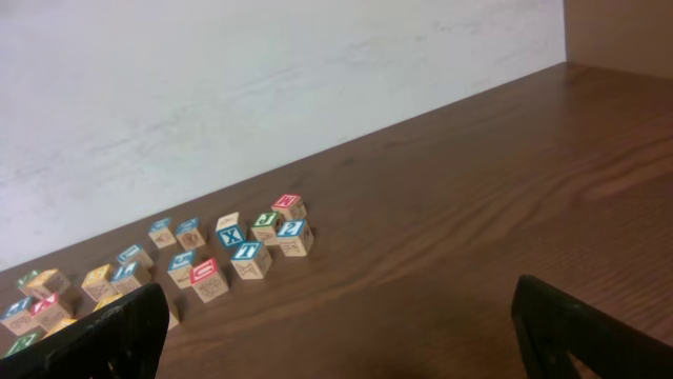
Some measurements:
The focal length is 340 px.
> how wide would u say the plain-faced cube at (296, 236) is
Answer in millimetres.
~40 millimetres.
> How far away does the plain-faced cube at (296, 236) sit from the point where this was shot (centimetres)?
~37.6 centimetres.
